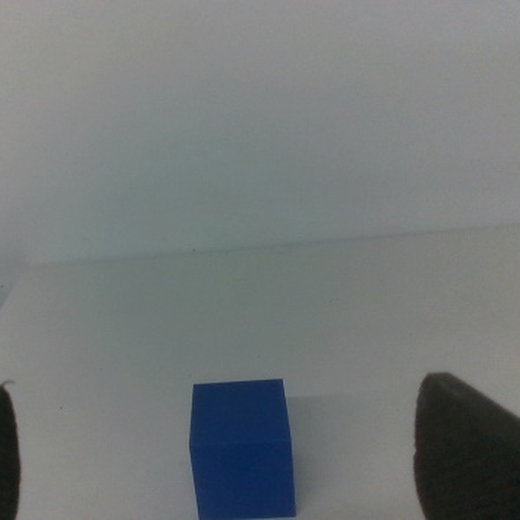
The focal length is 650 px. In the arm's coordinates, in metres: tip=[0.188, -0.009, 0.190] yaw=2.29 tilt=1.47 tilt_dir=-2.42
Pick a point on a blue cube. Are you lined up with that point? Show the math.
Blue cube: pixel (240, 444)
Where the gripper would land if lowered vertically: below the picture
Error right in the picture ≈ 0.010 m
Error up in the picture ≈ 0.144 m
Picture right, in the arm's axes = (cos(yaw), sin(yaw)) = (cos(2.29), sin(2.29)) = (-0.659, 0.752)
Picture up, in the arm's axes = (-sin(yaw), cos(yaw)) = (-0.752, -0.659)
Move = error right * picture right + error up * picture up = 0.010 * (-0.659, 0.752) + 0.144 * (-0.752, -0.659) = (-0.115, -0.087) m
New position = tip + move = (0.188, -0.009) + (-0.115, -0.087) = (0.073, -0.096) m
Length of the move = sqrt((-0.115)^2 + (-0.087)^2) = 0.144 m
Lined up (within 0.02 m)? 0.144 >= 0.02, so no
